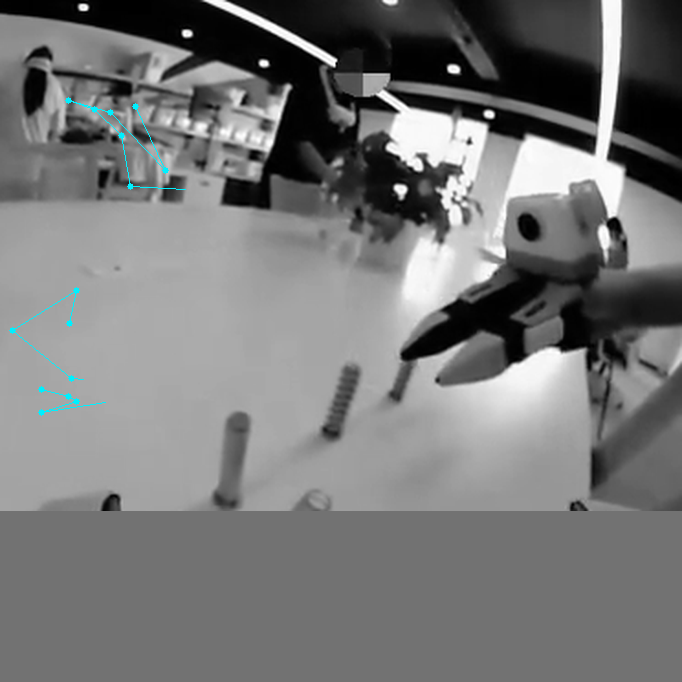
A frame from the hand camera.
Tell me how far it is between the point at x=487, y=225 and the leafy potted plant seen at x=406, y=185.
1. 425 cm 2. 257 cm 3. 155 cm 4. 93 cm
1
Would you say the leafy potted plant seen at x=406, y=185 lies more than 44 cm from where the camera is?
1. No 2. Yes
2
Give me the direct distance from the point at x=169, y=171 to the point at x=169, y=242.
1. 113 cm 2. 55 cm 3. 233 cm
3
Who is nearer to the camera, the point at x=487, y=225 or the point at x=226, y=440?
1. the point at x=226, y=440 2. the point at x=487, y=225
1
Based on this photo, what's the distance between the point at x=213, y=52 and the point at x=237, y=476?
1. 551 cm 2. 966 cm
1
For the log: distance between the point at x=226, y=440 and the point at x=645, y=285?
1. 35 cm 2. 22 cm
1
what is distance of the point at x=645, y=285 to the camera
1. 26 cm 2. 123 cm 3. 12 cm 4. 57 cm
1
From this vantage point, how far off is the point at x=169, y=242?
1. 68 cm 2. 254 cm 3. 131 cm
1
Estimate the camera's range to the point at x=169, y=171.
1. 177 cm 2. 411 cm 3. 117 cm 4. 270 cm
4
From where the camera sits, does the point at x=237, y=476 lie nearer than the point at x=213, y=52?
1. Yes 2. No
1
